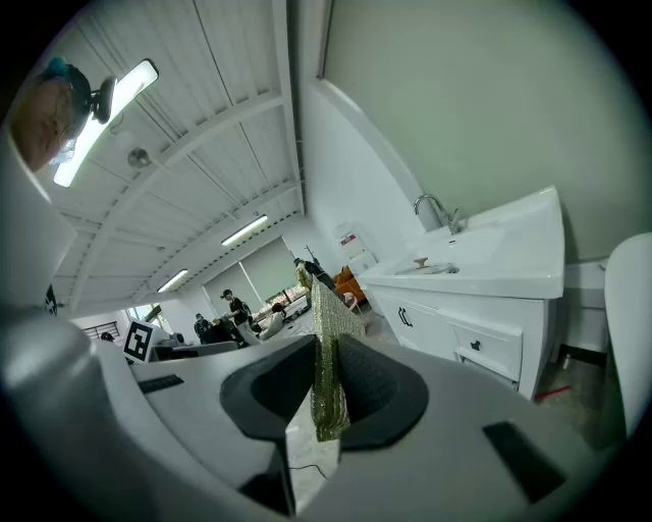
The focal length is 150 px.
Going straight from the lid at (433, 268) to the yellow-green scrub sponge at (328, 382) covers 35.4 inches.
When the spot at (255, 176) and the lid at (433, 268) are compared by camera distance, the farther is the spot at (255, 176).
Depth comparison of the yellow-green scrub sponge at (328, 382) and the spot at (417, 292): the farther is the spot at (417, 292).
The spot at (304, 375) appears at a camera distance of 3.4 inches.
